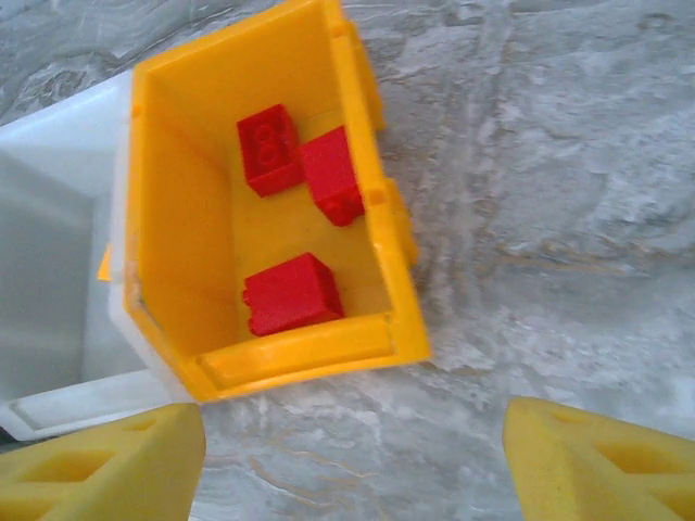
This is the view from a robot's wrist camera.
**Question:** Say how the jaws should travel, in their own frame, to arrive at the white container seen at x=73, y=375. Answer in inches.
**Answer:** Go 6.8in left, 4.2in down and 5.5in forward.

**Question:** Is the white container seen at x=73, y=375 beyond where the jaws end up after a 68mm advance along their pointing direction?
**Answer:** Yes.

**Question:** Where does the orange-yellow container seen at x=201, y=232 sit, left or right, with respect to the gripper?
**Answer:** Hmm, left.

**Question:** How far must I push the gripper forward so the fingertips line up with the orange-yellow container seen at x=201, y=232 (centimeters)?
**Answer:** 15.1cm in the pointing direction.

